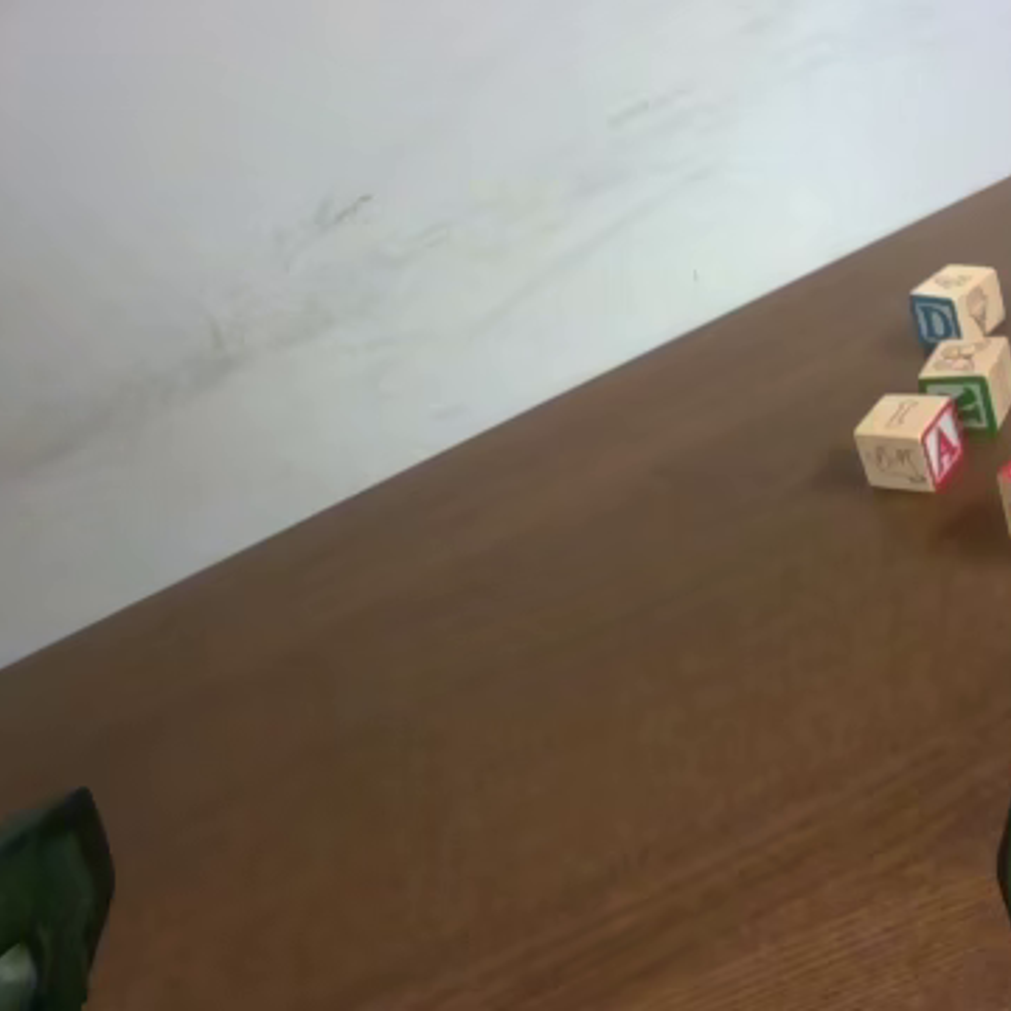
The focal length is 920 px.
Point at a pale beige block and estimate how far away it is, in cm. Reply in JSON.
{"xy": [911, 439], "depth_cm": 37.1}
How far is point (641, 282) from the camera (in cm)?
60.6
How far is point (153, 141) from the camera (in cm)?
53.0
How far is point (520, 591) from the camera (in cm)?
45.5
